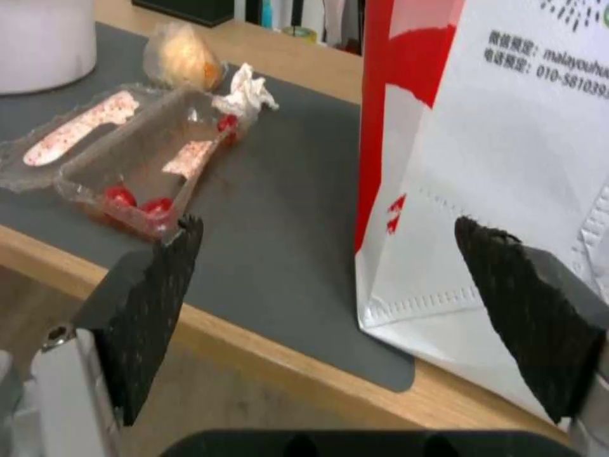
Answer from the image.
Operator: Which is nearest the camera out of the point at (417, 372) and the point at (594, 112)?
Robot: the point at (594, 112)
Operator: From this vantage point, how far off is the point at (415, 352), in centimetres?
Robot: ~22.7 centimeters
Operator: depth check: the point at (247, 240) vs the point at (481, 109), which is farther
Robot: the point at (247, 240)
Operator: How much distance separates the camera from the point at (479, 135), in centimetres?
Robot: ~16.5 centimeters
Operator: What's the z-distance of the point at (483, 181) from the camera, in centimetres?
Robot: ~17.1 centimeters
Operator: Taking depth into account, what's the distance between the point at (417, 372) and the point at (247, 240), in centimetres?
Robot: ~16.4 centimeters
